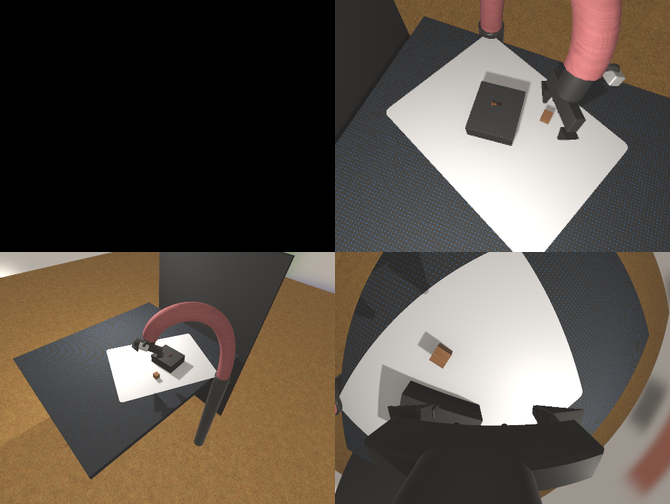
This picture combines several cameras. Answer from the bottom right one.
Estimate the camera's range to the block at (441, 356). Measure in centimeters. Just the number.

21.6

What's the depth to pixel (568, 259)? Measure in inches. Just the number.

8.6

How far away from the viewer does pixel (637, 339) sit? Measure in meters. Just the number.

0.393

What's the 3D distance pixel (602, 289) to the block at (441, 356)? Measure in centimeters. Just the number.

42.1

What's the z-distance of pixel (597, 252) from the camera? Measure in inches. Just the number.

8.6

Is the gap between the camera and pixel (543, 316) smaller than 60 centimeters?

Yep

